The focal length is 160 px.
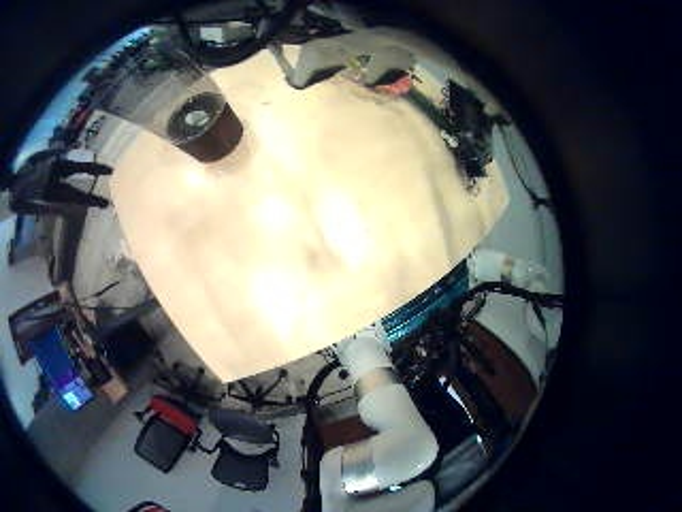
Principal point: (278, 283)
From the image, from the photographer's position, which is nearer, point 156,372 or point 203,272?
point 203,272

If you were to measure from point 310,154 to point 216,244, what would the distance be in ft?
0.805

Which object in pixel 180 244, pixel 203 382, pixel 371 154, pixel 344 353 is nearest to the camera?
pixel 371 154

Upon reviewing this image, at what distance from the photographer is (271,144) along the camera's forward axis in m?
0.234

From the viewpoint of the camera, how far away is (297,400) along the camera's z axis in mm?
1387

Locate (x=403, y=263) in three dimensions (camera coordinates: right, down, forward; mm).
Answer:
(246, -40, 260)

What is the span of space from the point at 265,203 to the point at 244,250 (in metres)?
0.096

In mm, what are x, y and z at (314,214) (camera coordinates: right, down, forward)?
(64, -122, 262)

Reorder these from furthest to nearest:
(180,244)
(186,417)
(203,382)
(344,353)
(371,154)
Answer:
(203,382), (186,417), (344,353), (180,244), (371,154)

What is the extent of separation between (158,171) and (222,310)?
14.59 inches

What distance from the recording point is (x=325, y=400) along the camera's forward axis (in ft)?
4.427

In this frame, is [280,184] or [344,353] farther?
[344,353]

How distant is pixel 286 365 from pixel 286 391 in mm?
357

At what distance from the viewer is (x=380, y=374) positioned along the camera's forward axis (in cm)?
23.2

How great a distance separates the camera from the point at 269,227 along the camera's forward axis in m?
0.279

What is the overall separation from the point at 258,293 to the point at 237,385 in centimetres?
153.0

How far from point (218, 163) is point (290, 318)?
34.8 cm

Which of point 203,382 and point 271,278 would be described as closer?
point 271,278

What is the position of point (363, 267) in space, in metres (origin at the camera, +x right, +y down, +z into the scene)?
(0.159, -0.030, 0.275)

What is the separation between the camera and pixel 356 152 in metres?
0.218

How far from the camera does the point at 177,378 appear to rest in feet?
4.607

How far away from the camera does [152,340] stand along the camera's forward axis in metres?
1.405

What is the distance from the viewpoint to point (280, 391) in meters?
1.384
